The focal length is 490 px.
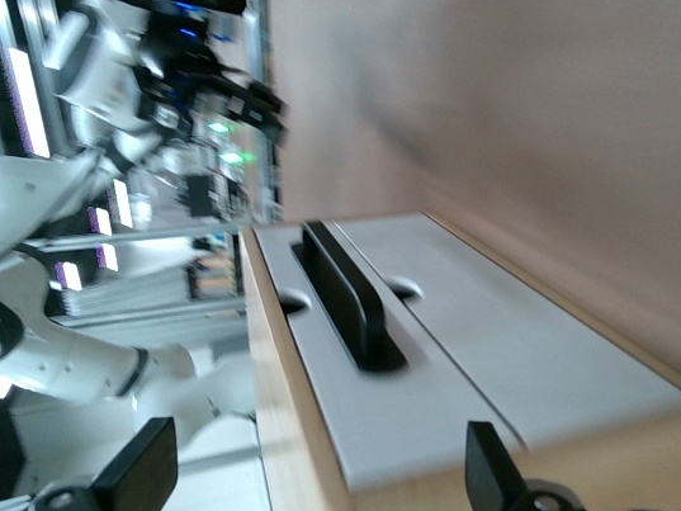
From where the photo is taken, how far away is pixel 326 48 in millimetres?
840

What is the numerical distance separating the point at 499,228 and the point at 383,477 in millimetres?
270

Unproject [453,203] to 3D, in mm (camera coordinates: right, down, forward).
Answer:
(112, -51, 481)

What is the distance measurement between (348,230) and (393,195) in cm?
18.5

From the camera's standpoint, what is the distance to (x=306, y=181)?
1151mm

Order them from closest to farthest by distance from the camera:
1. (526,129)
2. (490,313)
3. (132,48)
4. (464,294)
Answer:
(490,313) < (464,294) < (526,129) < (132,48)

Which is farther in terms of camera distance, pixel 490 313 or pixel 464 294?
pixel 464 294

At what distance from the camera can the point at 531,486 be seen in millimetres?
116

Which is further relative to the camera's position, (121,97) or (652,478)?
(121,97)

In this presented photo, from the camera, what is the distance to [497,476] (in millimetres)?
115

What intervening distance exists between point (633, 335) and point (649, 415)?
76mm

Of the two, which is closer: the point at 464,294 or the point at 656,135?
the point at 656,135

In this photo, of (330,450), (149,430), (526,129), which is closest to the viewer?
(149,430)

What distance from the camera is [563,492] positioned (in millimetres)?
108

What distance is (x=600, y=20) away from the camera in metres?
0.28

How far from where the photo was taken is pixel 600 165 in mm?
293

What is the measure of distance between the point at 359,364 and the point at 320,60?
75.0 cm

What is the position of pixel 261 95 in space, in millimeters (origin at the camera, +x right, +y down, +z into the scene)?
(-92, -188, 577)

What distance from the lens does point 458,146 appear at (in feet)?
1.51

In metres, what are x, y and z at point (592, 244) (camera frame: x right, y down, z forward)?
(0.161, -0.007, 0.307)

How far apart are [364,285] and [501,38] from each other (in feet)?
0.77

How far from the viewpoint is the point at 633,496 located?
23.4 centimetres

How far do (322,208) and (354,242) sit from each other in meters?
0.59
